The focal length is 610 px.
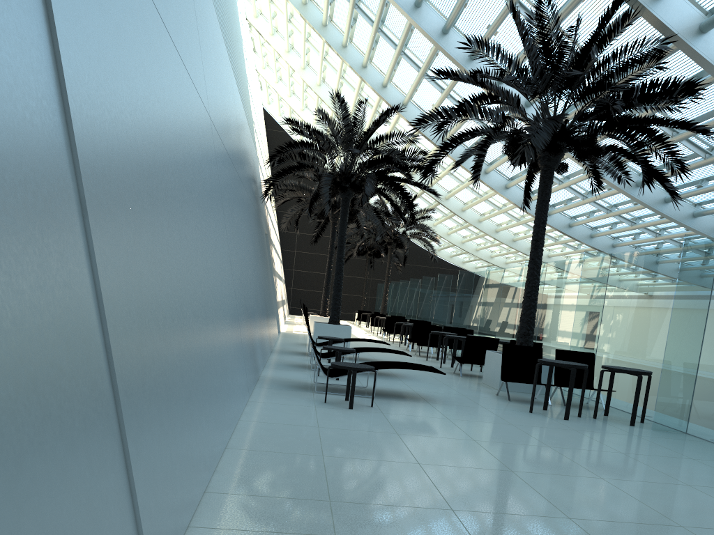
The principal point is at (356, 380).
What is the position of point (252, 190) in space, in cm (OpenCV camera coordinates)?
(-244, -444, 1420)

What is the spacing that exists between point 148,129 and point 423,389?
7.10 metres

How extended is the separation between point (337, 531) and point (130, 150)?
2.29m

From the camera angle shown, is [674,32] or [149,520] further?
[674,32]

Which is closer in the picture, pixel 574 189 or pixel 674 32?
pixel 674 32

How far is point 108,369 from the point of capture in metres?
2.35

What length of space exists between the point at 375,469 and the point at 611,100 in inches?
283

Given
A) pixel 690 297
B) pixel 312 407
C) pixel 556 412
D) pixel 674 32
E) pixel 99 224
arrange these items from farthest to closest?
1. pixel 674 32
2. pixel 556 412
3. pixel 690 297
4. pixel 312 407
5. pixel 99 224

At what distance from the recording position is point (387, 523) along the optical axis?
12.0ft

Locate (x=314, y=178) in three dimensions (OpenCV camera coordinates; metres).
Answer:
(-1.48, -6.99, 21.04)

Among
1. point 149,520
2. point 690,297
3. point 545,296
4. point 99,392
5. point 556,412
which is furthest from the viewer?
point 545,296

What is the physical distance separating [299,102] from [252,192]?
21743mm

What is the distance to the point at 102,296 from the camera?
233cm

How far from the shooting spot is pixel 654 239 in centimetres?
2054

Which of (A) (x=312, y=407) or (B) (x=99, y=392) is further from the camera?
(A) (x=312, y=407)

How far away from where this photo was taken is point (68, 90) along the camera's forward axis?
224 cm

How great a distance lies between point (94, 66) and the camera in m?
2.61

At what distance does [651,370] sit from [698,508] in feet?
16.7

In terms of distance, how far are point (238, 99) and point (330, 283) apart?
968 cm

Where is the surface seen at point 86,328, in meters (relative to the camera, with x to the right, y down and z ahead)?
(-0.97, -0.19, 2.17)

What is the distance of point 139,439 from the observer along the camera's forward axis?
2586 mm

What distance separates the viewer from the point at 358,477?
457cm

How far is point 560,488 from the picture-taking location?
487 cm
